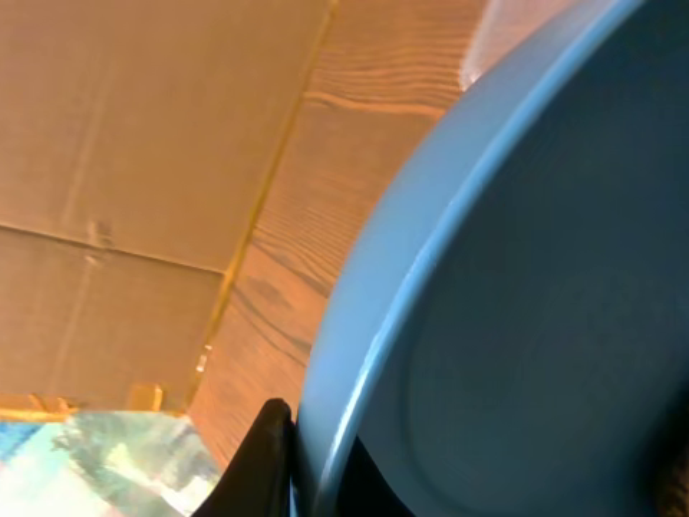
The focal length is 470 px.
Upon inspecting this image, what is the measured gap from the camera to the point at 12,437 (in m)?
0.56

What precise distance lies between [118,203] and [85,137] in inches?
3.28

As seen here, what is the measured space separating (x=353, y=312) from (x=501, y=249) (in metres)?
0.05

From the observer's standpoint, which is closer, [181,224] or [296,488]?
[296,488]

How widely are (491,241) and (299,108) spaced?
0.54 m

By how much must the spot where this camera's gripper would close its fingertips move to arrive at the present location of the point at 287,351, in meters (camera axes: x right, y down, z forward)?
(-0.056, 0.072, 0.435)

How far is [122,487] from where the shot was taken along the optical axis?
67.3cm

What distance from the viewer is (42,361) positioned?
542 mm

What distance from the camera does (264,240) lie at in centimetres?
60.8

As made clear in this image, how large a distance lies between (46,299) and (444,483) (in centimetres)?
55.3

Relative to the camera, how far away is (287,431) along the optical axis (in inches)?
3.15

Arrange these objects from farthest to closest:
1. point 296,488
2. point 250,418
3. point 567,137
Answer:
point 250,418 > point 567,137 > point 296,488

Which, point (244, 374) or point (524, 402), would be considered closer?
point (524, 402)

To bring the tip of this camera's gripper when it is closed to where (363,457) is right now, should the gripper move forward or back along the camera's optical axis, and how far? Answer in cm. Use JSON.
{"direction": "back", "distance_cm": 2.6}

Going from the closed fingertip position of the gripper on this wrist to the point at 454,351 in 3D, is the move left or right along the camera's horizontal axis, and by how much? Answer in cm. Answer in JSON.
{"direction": "right", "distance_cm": 3.5}

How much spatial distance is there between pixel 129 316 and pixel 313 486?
0.60 metres

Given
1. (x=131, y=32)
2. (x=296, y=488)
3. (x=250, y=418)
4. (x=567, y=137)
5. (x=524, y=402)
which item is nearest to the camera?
(x=296, y=488)

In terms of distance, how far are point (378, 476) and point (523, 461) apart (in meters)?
0.08

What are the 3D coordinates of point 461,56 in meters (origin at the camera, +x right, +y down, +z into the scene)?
(0.101, -0.177, 0.417)

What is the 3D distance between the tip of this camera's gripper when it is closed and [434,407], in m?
0.04

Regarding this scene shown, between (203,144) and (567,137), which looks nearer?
(567,137)

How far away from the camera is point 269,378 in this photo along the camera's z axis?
1.789 ft

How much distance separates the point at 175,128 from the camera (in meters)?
0.55

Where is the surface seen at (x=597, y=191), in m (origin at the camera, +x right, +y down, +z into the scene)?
(0.056, -0.015, 0.108)

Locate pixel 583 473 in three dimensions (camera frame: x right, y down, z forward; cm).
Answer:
(6.7, 6.1, 13.7)

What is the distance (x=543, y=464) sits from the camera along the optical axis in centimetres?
12.9

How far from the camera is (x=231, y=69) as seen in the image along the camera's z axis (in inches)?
22.13
